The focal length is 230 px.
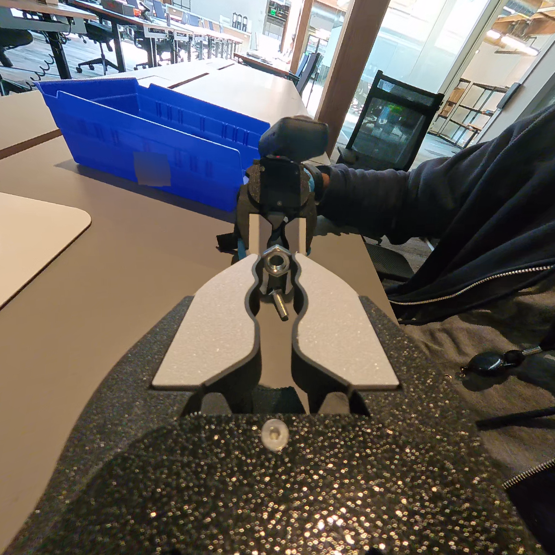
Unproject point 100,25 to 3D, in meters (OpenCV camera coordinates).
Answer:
(-2.283, -3.250, 3.007)

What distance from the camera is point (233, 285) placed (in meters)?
0.100

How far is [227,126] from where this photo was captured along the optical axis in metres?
0.474

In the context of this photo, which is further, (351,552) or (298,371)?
(298,371)

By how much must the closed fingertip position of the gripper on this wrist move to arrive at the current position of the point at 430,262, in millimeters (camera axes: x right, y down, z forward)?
(255, -13, 243)

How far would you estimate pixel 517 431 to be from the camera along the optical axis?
0.743ft

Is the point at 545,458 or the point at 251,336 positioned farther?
the point at 545,458

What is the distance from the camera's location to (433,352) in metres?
0.308

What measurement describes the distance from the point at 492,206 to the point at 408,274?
0.221 metres

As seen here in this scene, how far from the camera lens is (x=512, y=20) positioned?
3666 mm

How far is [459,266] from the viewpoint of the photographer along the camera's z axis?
1.070 ft

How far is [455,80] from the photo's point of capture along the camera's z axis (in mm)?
2321

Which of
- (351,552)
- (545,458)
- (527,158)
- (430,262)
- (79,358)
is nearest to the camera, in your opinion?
(351,552)

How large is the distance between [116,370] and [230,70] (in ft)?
7.475

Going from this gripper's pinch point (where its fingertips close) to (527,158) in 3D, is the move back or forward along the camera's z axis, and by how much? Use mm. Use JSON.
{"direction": "forward", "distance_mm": 138}

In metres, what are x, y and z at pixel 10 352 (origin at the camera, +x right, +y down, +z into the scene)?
(-0.205, 0.058, 0.179)

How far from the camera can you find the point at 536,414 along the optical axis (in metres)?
0.216

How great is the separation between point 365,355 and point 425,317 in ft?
1.161

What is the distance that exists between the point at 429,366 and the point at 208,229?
0.329m

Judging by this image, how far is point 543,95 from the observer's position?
1.500 meters

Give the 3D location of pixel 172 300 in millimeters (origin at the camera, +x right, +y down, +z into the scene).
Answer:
(-112, 24, 247)

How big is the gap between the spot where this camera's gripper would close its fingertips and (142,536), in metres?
0.120

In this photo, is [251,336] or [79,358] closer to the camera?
[251,336]

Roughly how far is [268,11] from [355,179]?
22.117 feet

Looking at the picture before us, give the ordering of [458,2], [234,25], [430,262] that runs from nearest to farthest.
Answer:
[430,262]
[458,2]
[234,25]

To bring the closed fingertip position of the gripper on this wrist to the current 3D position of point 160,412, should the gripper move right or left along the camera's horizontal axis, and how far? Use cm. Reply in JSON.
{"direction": "left", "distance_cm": 2.7}

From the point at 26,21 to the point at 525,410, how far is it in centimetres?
307.0
